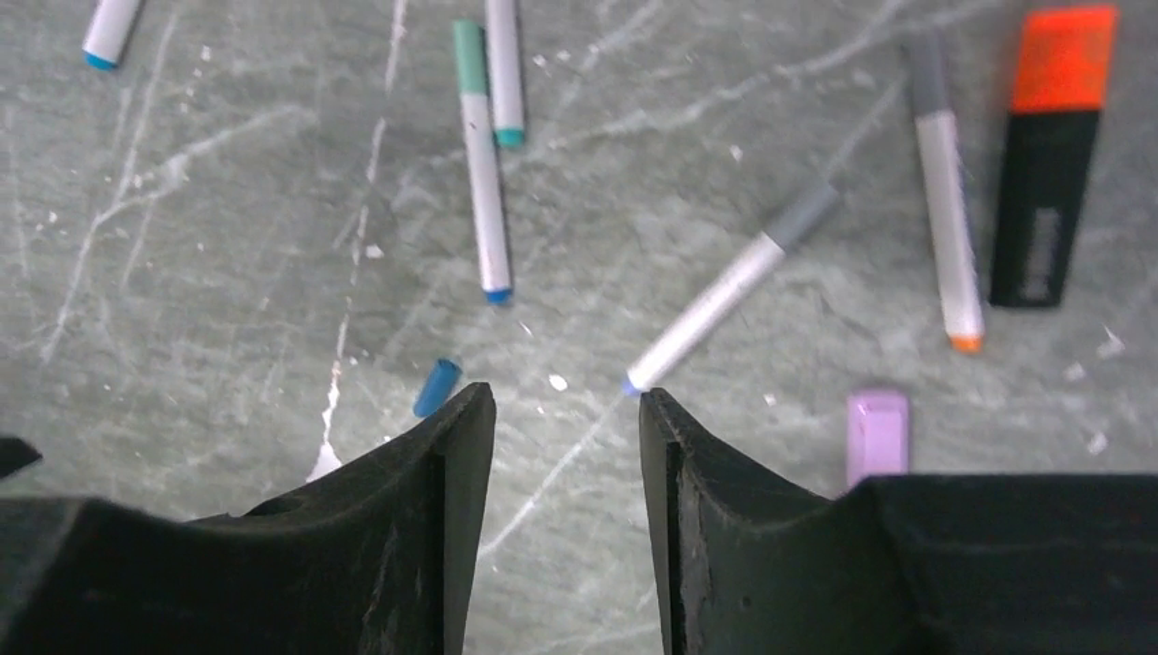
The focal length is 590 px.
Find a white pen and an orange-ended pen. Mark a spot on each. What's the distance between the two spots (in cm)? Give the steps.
White pen: at (798, 219), depth ~ 24.5 cm
Orange-ended pen: at (1067, 34), depth ~ 19.9 cm
Difference across the image ~ 9.4 cm
Depth difference = 24.5 - 19.9 = 4.6 cm
Total distance = sqrt(difference across the image**2 + depth difference**2) = sqrt(9.4**2 + 4.6**2) = 10.5 cm
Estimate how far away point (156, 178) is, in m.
0.314
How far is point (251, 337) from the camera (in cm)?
32.3
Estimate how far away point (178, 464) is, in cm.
35.6
